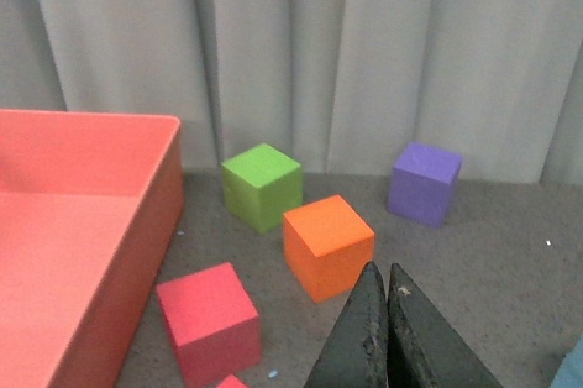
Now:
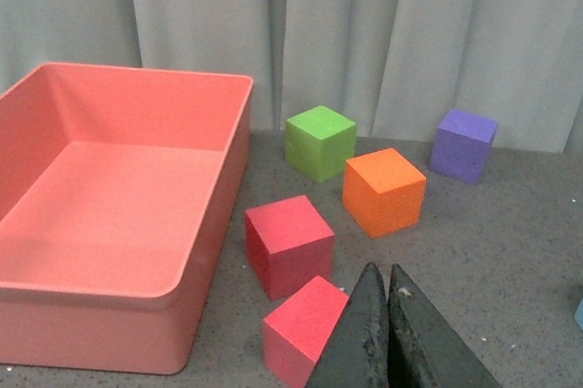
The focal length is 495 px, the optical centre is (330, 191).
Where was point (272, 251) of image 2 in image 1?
[180, 342]
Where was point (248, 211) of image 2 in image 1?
[160, 287]
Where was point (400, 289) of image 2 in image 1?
on the gripper
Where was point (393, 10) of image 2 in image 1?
[339, 34]
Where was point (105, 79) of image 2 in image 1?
[14, 123]
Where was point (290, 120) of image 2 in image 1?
[226, 164]
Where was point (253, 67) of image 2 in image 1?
[187, 99]
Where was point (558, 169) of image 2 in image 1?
[533, 204]
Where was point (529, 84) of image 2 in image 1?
[496, 111]
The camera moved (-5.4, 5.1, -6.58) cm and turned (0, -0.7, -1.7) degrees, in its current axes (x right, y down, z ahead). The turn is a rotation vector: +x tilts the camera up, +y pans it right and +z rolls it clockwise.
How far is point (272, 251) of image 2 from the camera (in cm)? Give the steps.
Match in image 1: (180, 342)
Lens distortion: small
Without the rotation = (180, 342) rotated by (0, 0.7, 1.7) degrees = (182, 337)
Shift in x = 182 - 272 = -90 px
Pixels from centre = 182 - 330 = -148 px
Depth = (focal length * move right - pixels from centre * move ahead) / shift = (495 * (-5.4) - (-148) * (-6.58)) / (-90) = (-2673 - 973.84) / (-90) = -3646.84 / (-90) = 40.5 cm
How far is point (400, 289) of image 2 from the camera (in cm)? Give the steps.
Match in image 1: it moves with the camera, so can't triangulate
Depth ≈ 8.9 cm
